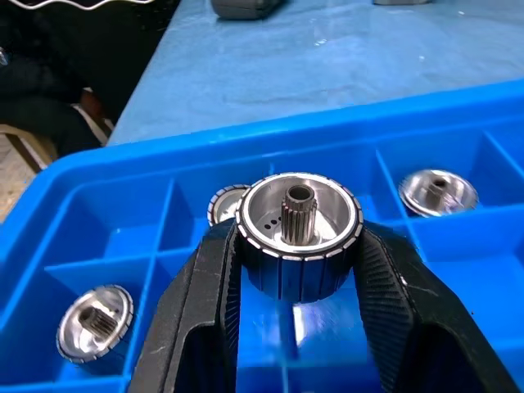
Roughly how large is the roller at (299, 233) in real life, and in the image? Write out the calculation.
Real size ≈ 3.7 cm
Edge pixels: (299, 173), (299, 301)
Size in pixels = 301 - 173 = 128 px
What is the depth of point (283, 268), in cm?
8.0
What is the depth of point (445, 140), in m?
0.155
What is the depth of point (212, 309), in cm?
6.0
